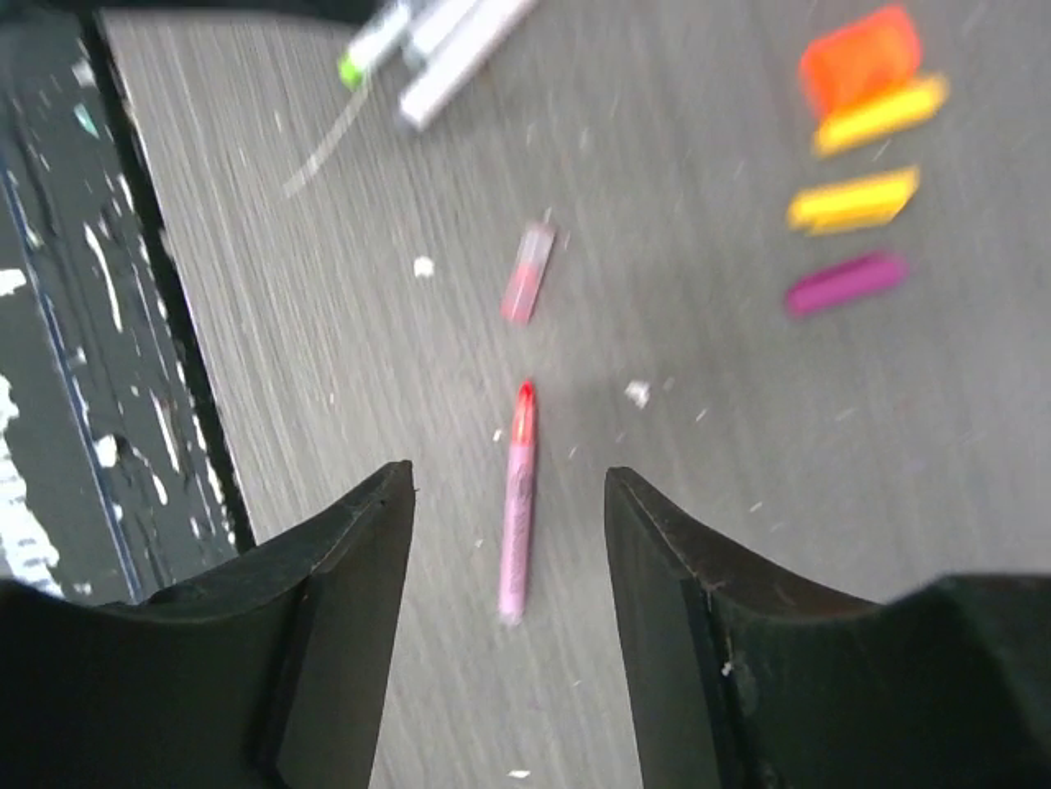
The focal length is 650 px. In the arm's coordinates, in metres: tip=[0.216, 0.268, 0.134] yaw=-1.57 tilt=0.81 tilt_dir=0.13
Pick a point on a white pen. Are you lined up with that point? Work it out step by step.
White pen: pixel (483, 32)
Where the gripper would land if lowered vertically: (553, 421)
Gap right in the picture ≈ -0.027 m
Gap up in the picture ≈ 0.158 m
Picture right, in the arm's axes = (cos(yaw), sin(yaw)) = (cos(-1.57), sin(-1.57)) = (0.001, -1.000)
Picture up, in the arm's axes = (-sin(yaw), cos(yaw)) = (1.000, 0.001)
Move = gap right * picture right + gap up * picture up = -0.027 * (0.001, -1.000) + 0.158 * (1.000, 0.001) = (0.158, 0.027) m
New position = tip + move = (0.216, 0.268) + (0.158, 0.027) = (0.374, 0.295) m
Length of the move = sqrt(0.158^2 + 0.027^2) = 0.160 m
Lined up (within 0.02 m)? 0.160 >= 0.02, so no
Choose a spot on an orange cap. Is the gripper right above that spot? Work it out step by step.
Orange cap: pixel (871, 56)
Where the gripper would land if lowered vertically: (553, 421)
Gap right in the picture ≈ 0.117 m
Gap up in the picture ≈ 0.136 m
Picture right, in the arm's axes = (cos(yaw), sin(yaw)) = (cos(-1.57), sin(-1.57)) = (0.001, -1.000)
Picture up, in the arm's axes = (-sin(yaw), cos(yaw)) = (1.000, 0.001)
Move = gap right * picture right + gap up * picture up = 0.117 * (0.001, -1.000) + 0.136 * (1.000, 0.001) = (0.136, -0.117) m
New position = tip + move = (0.216, 0.268) + (0.136, -0.117) = (0.352, 0.151) m
Length of the move = sqrt(0.136^2 + (-0.117)^2) = 0.179 m
Lined up (within 0.02 m)? 0.179 >= 0.02, so no
